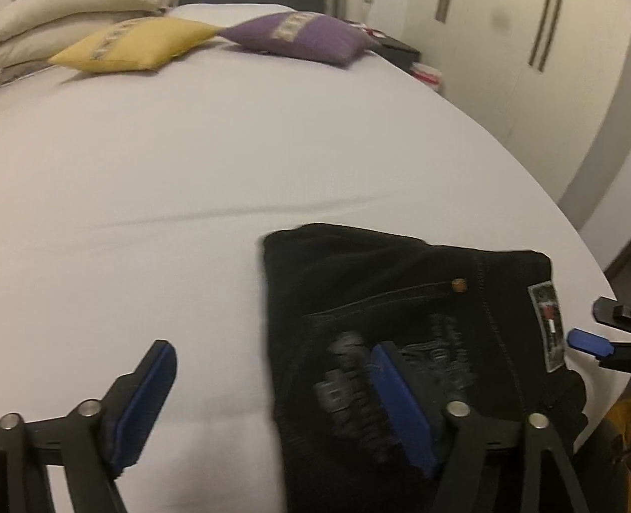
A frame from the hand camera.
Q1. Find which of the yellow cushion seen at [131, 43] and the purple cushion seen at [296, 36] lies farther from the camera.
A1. purple cushion

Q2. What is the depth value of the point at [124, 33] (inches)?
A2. 21.0

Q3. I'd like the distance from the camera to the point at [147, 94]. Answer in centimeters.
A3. 47.2

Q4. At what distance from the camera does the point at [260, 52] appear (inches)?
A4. 29.3

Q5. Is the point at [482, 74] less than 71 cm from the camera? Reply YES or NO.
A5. NO

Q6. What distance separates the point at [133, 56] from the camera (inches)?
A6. 20.9

